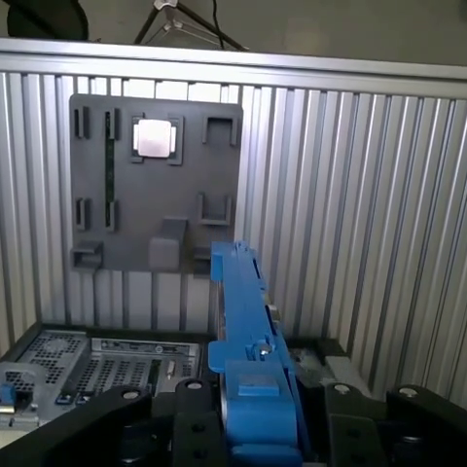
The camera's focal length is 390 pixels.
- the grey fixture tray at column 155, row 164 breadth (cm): 20.4
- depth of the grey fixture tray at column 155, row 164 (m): 0.471
